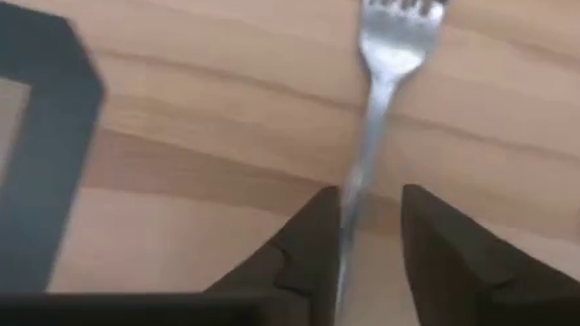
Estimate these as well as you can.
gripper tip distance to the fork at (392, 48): 0.062 m
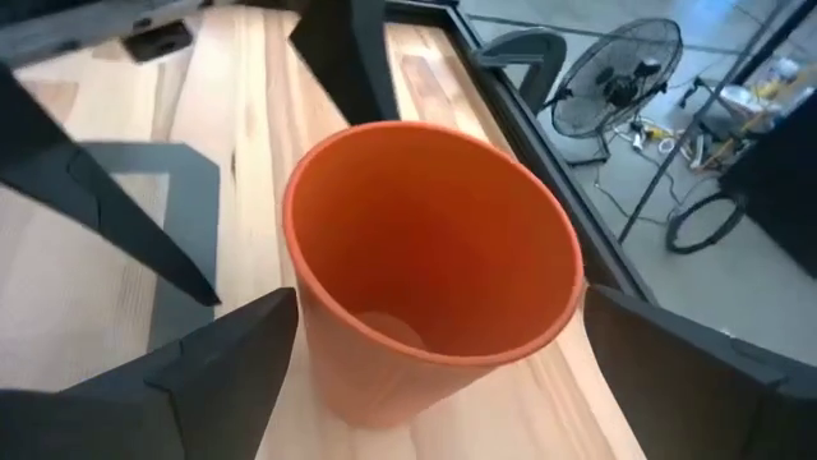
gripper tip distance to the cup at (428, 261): 0.054 m
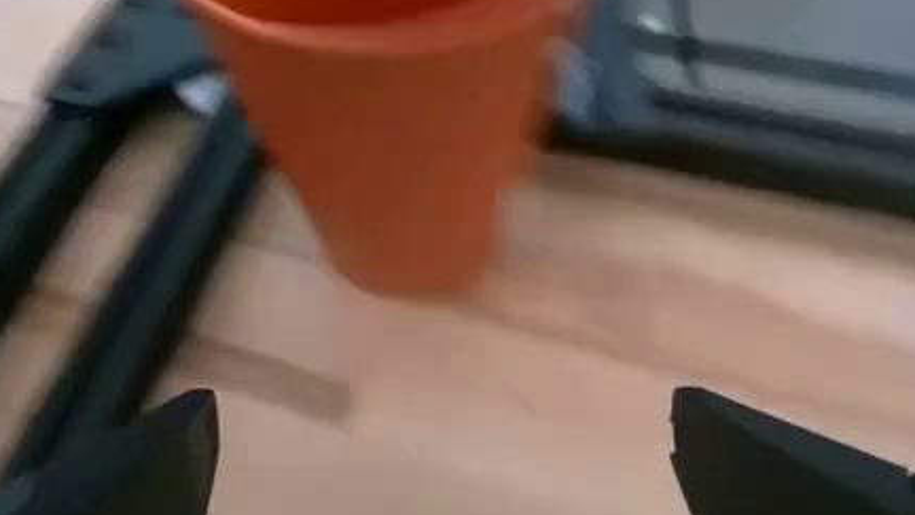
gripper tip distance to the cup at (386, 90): 0.057 m
